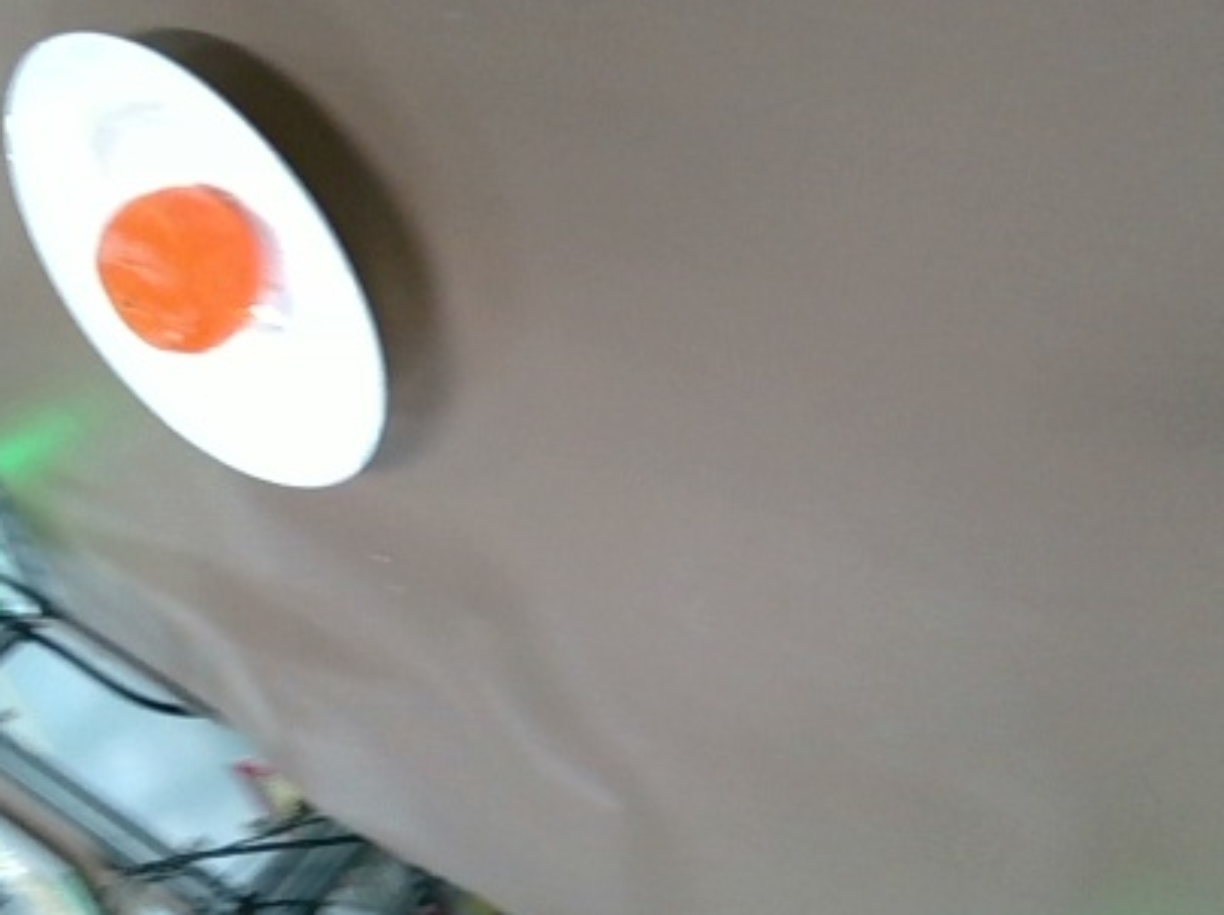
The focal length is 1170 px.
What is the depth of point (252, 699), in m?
0.888
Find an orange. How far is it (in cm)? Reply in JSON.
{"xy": [179, 258], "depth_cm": 49.2}
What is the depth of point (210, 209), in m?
0.503
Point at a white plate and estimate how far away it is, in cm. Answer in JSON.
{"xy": [107, 122], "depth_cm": 51.0}
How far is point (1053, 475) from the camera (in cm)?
36.7
